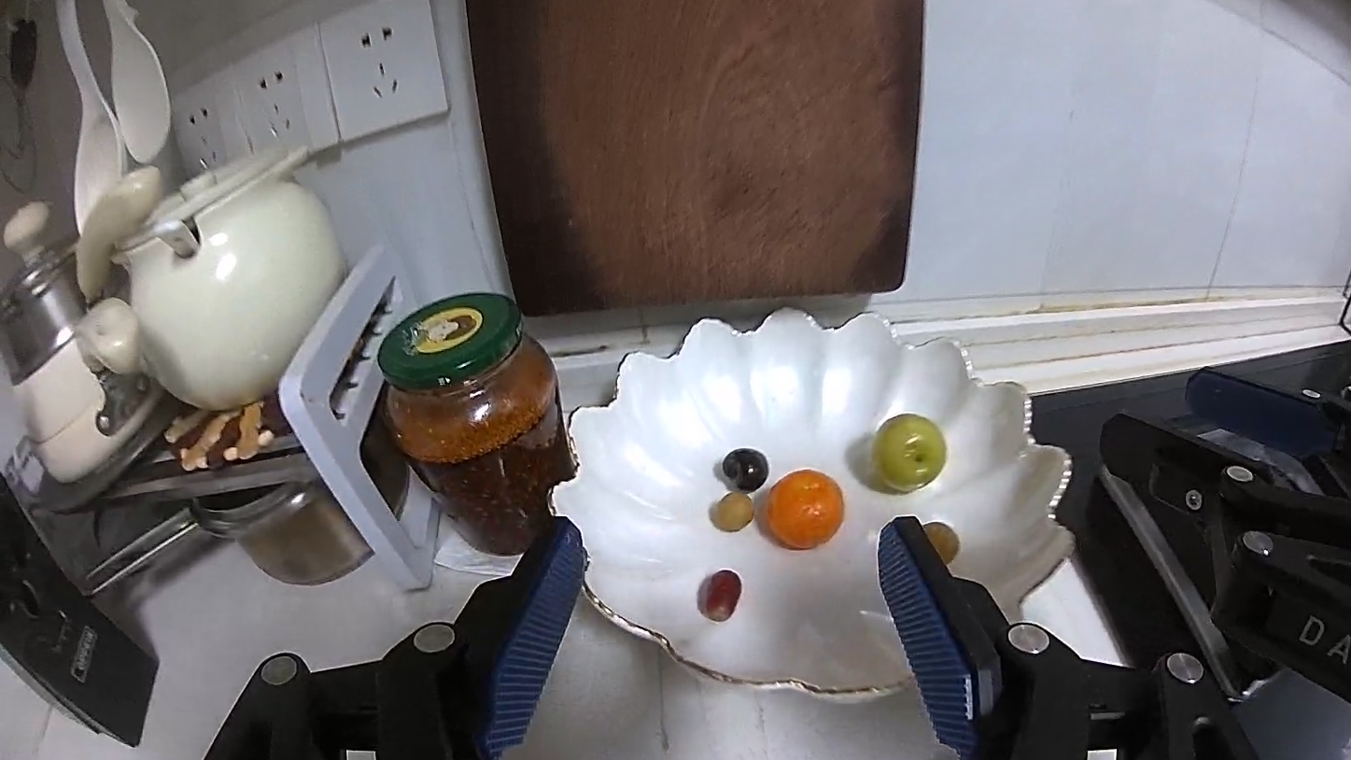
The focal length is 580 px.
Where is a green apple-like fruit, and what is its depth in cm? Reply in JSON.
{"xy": [910, 453], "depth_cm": 33.0}
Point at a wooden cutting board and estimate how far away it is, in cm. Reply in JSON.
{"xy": [691, 23], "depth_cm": 27.6}
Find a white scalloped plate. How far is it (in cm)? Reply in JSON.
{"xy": [978, 398], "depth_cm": 35.5}
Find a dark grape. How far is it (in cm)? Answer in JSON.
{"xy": [744, 468], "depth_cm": 34.9}
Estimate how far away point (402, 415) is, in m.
0.265
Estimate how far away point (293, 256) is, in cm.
25.2
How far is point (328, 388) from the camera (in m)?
0.230
